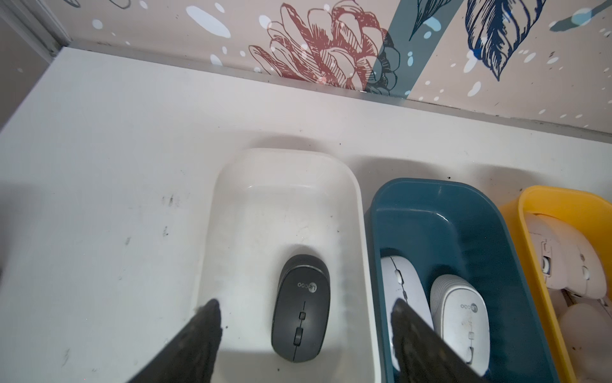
Input: What left-right and up-down translation of the end effector aligns it with the black mouse, leaving depth alone, in cm?
Output: left: 0.4, down: 12.3
Input: Still short of the black mouse after the jaws advance 4 cm straight ahead? Return a boolean.
Output: true
